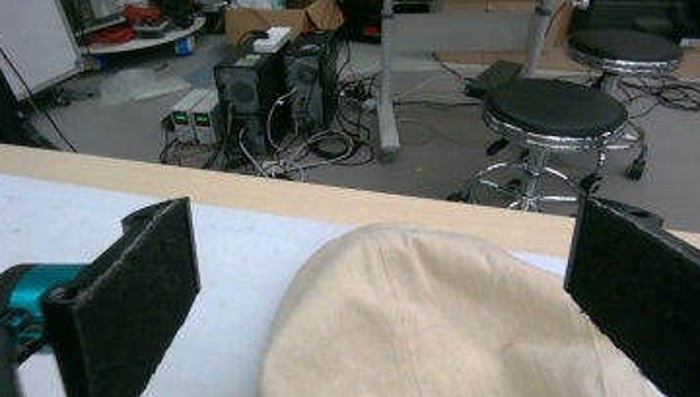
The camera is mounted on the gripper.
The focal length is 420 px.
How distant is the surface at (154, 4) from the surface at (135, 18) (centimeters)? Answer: Around 23.5 cm, point to point.
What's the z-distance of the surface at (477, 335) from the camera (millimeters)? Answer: Depth: 233 mm.
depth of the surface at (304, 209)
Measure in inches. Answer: I'd say 15.0 in.
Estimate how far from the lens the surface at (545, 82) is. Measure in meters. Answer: Roughly 1.119 m.
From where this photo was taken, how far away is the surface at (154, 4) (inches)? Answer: 106.9 in.
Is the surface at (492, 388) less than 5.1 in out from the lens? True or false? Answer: False
